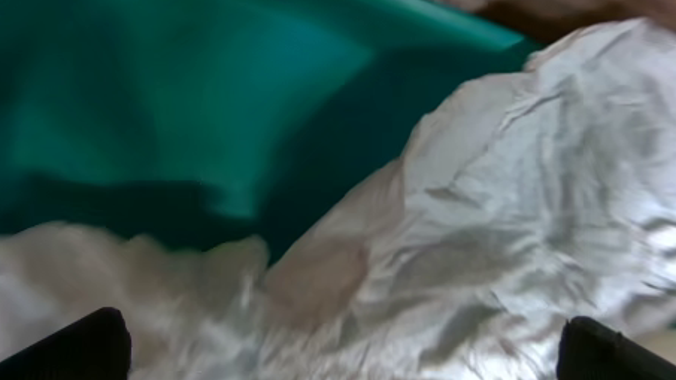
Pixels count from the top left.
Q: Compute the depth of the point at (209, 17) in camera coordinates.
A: 9.5cm.
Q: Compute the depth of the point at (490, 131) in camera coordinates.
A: 9.6cm.
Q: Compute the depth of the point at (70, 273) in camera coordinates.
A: 10.6cm.
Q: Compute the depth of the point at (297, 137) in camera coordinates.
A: 11.0cm.
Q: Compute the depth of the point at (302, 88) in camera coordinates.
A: 10.4cm.
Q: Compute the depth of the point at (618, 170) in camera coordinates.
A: 9.5cm.
